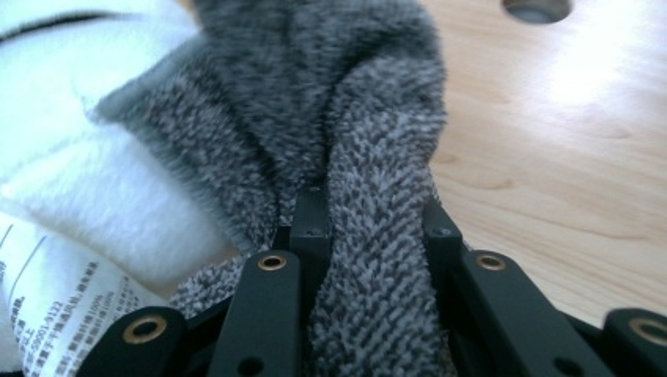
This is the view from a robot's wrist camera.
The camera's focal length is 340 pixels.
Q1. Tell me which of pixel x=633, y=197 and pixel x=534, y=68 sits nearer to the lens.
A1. pixel x=633, y=197

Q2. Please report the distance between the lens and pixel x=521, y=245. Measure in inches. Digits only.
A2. 6.8

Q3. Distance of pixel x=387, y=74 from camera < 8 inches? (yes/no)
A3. Yes

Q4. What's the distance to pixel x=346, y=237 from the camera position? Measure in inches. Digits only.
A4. 3.1

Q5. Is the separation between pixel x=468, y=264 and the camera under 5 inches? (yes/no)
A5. Yes

